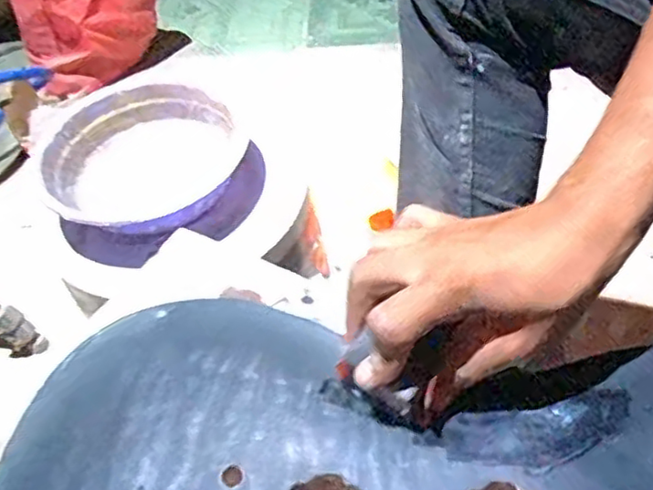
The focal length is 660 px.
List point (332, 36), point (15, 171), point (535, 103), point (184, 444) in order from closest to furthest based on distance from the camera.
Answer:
point (184, 444), point (535, 103), point (15, 171), point (332, 36)

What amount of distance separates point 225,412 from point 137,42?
1124 mm

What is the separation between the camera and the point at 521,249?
12.52 inches

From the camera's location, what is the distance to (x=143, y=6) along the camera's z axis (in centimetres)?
129.3

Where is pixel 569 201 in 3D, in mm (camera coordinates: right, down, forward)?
(125, -22, 326)

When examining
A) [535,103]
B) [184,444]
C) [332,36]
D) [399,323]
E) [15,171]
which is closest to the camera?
[399,323]

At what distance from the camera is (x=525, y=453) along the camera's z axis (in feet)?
1.113

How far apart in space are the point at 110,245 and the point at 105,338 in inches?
9.14

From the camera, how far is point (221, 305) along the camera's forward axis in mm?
424

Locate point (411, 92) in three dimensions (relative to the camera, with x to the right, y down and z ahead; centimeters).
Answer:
(6.9, -12.4, 51.9)

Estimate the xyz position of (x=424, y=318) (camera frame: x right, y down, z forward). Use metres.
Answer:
(0.047, 0.035, 0.314)

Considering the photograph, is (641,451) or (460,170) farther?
(460,170)

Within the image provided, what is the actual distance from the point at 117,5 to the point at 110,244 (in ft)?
2.618

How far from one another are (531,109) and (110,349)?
1.109 ft

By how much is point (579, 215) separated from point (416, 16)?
0.234 meters

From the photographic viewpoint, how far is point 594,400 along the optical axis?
353 millimetres

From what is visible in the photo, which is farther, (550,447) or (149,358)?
(149,358)

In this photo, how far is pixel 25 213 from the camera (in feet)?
3.898

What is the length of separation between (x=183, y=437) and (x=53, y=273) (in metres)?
0.926

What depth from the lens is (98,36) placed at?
4.179ft

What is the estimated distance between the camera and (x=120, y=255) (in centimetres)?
64.1

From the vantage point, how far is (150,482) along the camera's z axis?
0.358m

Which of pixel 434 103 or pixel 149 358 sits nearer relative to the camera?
pixel 149 358
